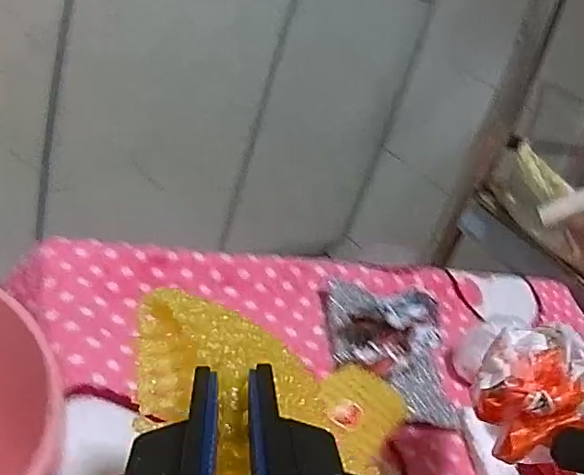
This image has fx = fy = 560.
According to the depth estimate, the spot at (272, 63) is 98 centimetres from the camera.
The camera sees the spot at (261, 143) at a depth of 108 centimetres.
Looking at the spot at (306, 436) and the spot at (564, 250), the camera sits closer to the spot at (306, 436).
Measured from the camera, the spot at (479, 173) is 67 centimetres away.
